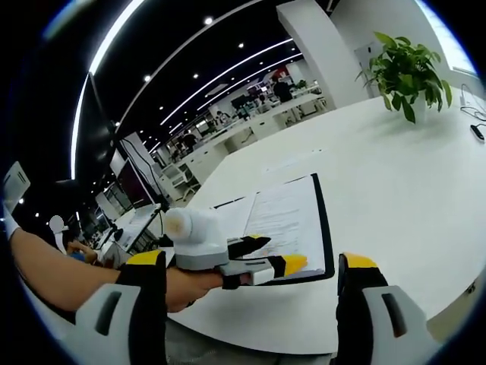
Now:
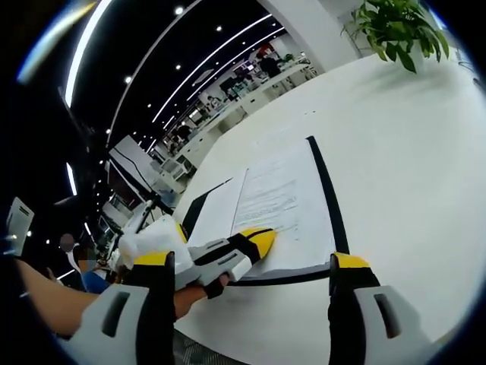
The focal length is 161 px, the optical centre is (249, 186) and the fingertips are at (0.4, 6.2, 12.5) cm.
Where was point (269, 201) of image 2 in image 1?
[275, 222]
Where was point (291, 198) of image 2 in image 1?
[295, 222]
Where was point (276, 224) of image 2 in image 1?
[280, 240]
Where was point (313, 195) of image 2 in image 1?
[311, 222]
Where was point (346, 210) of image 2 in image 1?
[335, 236]
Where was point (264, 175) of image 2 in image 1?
[272, 201]
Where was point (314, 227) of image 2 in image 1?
[310, 246]
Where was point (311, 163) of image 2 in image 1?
[313, 197]
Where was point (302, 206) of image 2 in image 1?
[302, 229]
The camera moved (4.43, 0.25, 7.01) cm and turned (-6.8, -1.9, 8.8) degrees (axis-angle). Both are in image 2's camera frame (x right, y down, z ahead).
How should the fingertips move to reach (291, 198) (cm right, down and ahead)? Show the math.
Match in image 1: (295, 222)
Lens distortion: small
Corrected for the turn = (295, 222) rotated by (6.8, 1.9, -8.8) degrees = (304, 195)
Parallax in x = 304 - 291 = 13 px
Pixels from centre = 304 - 249 = 55 px
Depth = (focal length * move right - pixels from centre * move ahead) / parallax = (161 * 4.43 - 55 * 7.01) / 13 = (713.23 - 385.55) / 13 = 327.68 / 13 = 25.2 cm
Right of the camera ≈ 6.9 cm
Down from the camera ≈ 1.8 cm
Offset = (right, down, depth) - fingertips = (6.9, 1.8, 25.2) - (0.4, 6.2, 12.5) = (6.5, -4.4, 12.7) cm
Between the fingers? no
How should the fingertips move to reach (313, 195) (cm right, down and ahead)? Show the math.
Match in image 1: (311, 222)
Lens distortion: small
Corrected for the turn = (311, 222) rotated by (6.8, 1.9, -8.8) degrees = (319, 193)
Parallax in x = 319 - 313 = 6 px, too small to triangulate
Estimated depth ≈ 23.4 cm
Right of the camera ≈ 9.9 cm
Down from the camera ≈ 1.3 cm
Offset = (right, down, depth) - fingertips = (9.9, 1.3, 23.4) - (0.4, 6.2, 12.5) = (9.5, -4.9, 10.9) cm
Between the fingers? no
